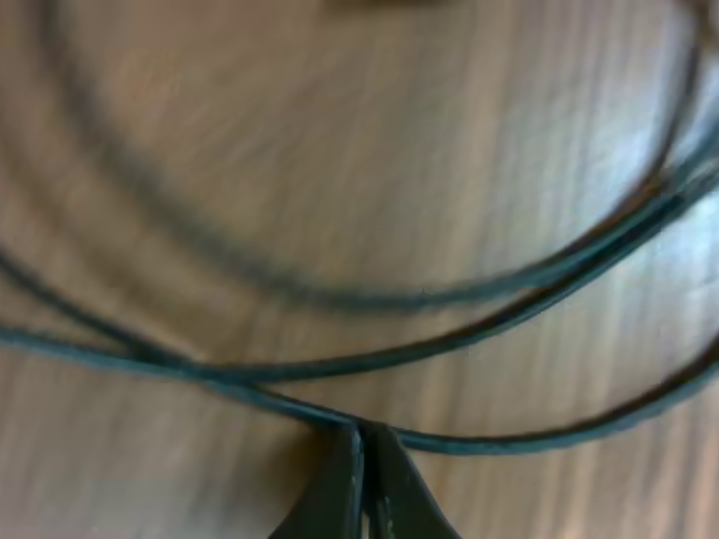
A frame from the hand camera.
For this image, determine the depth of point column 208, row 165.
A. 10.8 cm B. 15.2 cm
A. 10.8 cm
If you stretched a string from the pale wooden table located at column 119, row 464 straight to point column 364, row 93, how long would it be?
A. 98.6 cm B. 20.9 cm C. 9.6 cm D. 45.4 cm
C. 9.6 cm
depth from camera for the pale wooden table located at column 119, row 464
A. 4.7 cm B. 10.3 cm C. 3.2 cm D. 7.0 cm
B. 10.3 cm
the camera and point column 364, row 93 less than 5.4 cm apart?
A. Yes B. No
B. No
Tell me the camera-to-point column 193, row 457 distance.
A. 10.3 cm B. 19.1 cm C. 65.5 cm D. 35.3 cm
A. 10.3 cm
